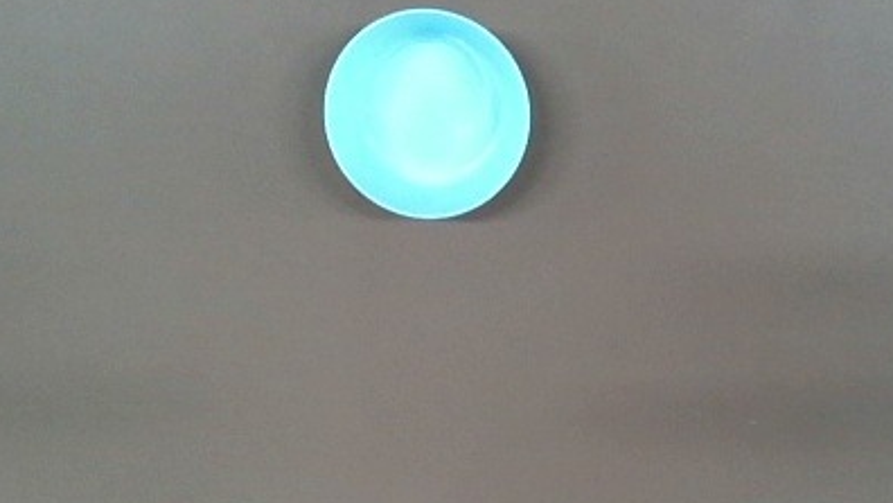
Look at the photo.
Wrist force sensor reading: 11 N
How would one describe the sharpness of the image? Slightly soft, with little fine detail
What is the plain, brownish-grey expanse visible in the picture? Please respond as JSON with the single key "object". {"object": "flat surface"}
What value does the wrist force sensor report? 11 N
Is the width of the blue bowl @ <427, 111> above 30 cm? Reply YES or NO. NO
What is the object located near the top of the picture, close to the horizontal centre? A bowl or deep plate
